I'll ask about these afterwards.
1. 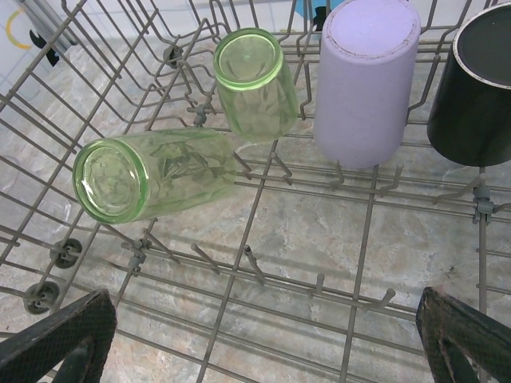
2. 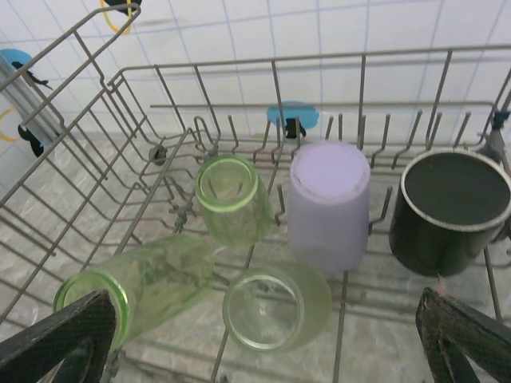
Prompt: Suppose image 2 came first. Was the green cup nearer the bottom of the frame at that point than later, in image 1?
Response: Yes

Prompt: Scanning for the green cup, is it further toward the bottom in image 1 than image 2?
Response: No

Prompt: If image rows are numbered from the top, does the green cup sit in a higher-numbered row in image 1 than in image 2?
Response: No

